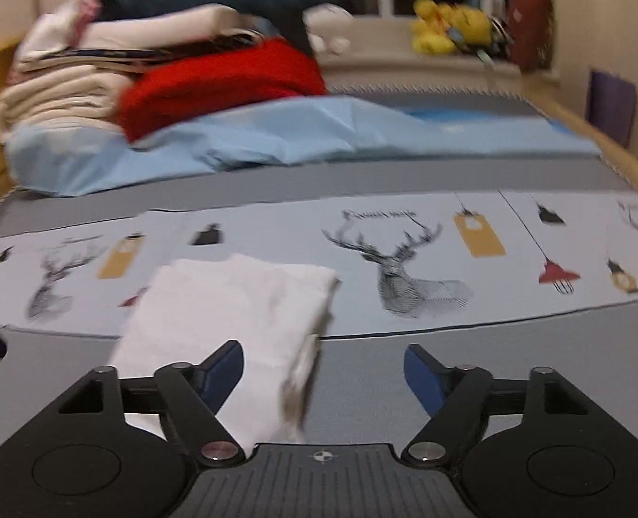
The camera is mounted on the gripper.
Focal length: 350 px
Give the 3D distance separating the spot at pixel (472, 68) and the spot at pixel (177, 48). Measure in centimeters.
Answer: ~106.8 cm
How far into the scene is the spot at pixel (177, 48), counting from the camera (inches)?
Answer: Estimated at 31.4 in.
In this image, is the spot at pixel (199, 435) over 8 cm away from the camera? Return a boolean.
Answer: False
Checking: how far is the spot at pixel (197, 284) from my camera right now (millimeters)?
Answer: 435 mm.
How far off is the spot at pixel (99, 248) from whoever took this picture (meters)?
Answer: Somewhere near 0.595 m.
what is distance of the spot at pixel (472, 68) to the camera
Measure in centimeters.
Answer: Roughly 114.7 cm from the viewpoint.
